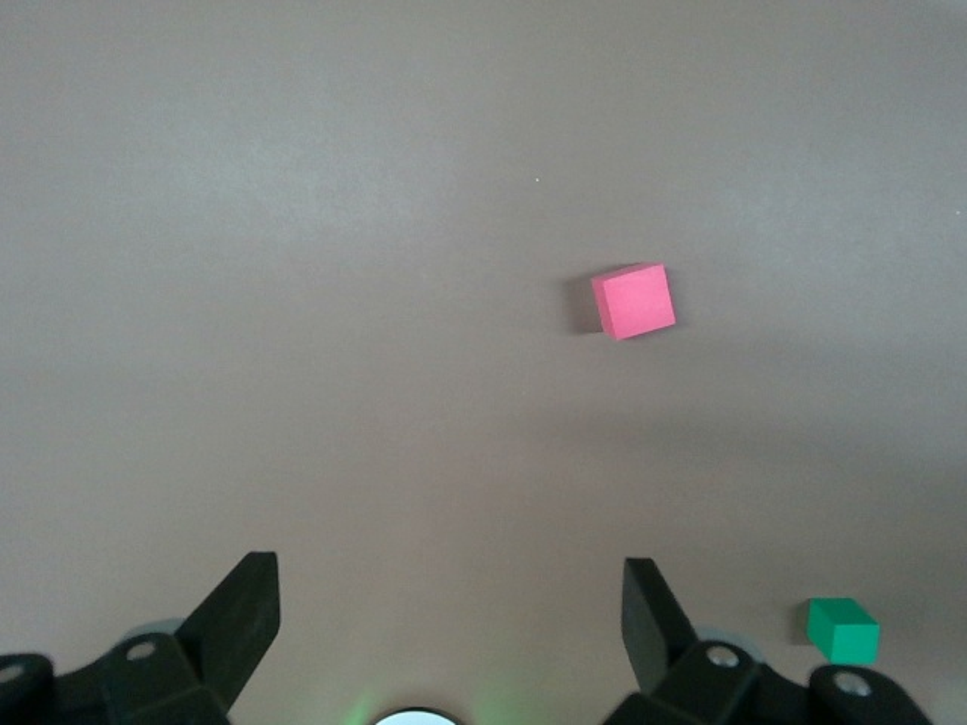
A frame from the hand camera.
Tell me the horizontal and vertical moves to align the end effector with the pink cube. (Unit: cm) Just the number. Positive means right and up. (14.6, 9.2)
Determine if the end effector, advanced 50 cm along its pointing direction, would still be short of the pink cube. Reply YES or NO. NO
